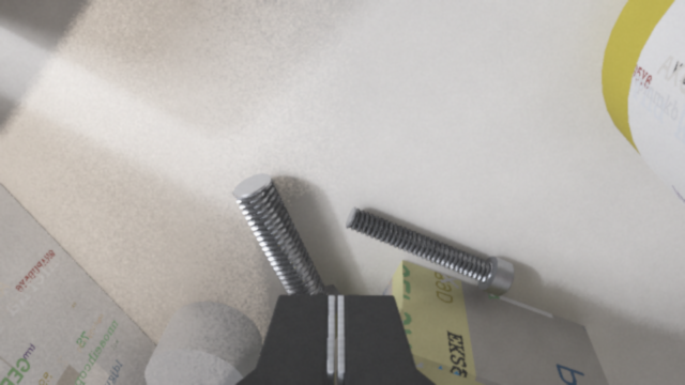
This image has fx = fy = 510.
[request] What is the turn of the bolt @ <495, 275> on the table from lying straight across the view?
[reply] 23 degrees
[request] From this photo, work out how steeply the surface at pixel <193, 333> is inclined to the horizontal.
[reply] 90 degrees
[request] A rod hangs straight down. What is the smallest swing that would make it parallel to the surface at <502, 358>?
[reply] 0 degrees
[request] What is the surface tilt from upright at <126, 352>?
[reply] 0 degrees
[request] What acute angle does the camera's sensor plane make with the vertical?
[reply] 58 degrees
